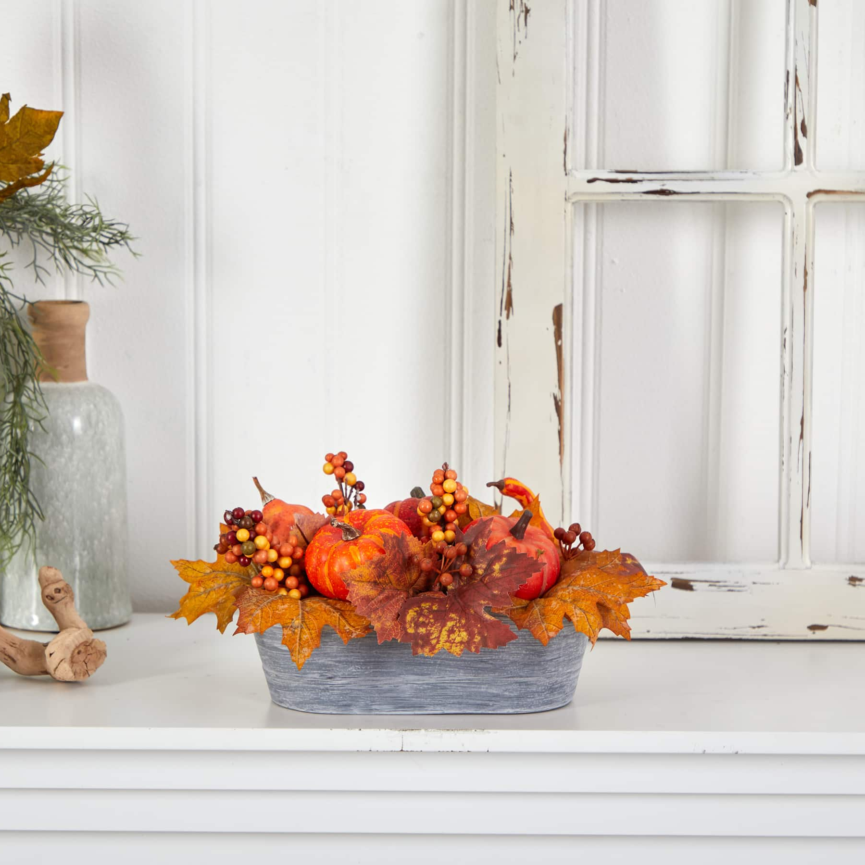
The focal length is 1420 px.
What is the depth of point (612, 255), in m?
1.164
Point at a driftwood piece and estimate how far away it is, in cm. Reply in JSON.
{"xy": [52, 654], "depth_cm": 96.5}
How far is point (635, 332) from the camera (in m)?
1.172
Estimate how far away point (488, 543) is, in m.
0.870
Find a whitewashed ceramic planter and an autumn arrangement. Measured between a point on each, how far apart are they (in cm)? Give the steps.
Whitewashed ceramic planter: at (424, 677), depth ≈ 89.4 cm
Autumn arrangement: at (410, 570), depth ≈ 87.1 cm
Gap in the image plane ≈ 6.9 cm
Depth gap = 89.4 - 87.1 = 2.3 cm
Total distance = sqrt(gap in the image plane^2 + depth gap^2) = sqrt(6.9^2 + 2.3^2) = 7.3 cm
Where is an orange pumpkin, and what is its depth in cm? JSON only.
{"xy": [347, 548], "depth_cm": 87.5}
